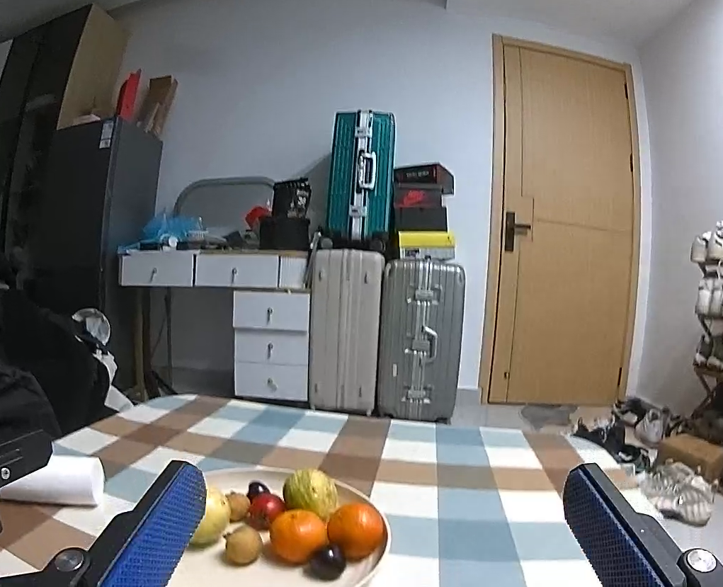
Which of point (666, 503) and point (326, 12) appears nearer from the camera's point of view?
point (666, 503)

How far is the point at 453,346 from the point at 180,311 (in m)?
1.52

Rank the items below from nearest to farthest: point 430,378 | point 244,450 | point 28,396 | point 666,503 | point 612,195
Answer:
point 244,450, point 28,396, point 666,503, point 430,378, point 612,195

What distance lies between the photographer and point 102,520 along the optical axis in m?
0.29

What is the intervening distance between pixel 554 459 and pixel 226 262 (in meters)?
1.67

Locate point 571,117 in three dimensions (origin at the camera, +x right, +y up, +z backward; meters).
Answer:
(1.207, 1.077, -2.216)

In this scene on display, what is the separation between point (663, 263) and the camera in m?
2.03

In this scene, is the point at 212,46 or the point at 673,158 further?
the point at 212,46

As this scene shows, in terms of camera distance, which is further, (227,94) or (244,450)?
(227,94)

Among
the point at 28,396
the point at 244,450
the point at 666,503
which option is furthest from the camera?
the point at 666,503

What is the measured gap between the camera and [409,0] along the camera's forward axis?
2.26 metres

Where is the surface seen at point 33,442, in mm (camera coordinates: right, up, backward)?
(-159, -64, -155)

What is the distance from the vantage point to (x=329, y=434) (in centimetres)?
55.3

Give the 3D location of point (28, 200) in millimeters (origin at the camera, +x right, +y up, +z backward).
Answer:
(-2016, 636, -2034)

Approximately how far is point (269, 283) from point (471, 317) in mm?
1093

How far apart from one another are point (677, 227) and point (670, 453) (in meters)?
1.36

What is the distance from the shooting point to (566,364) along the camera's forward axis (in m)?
2.27

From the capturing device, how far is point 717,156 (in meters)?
1.51

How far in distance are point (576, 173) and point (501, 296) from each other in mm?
862

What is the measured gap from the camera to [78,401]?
704 millimetres

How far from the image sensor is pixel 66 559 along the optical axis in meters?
0.06

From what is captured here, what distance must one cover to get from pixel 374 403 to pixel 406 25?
2.17m

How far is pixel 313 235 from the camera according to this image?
199.5 centimetres
